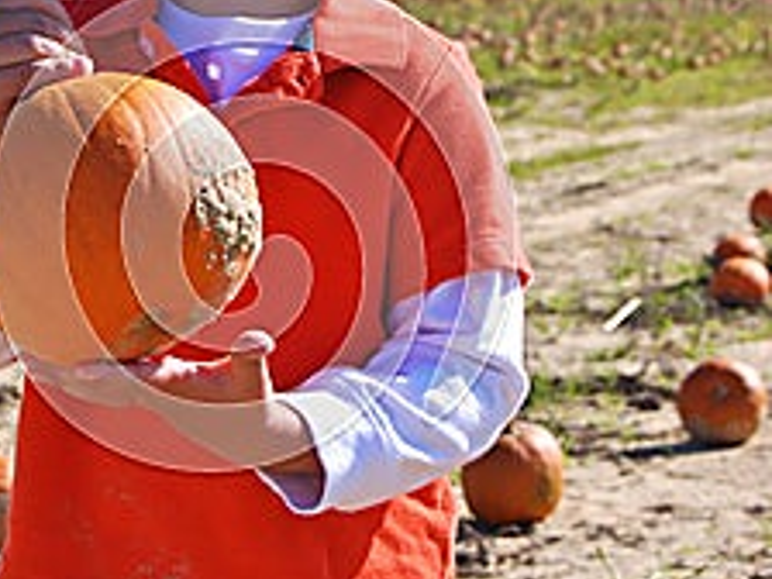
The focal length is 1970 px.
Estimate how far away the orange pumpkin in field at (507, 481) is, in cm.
479.7
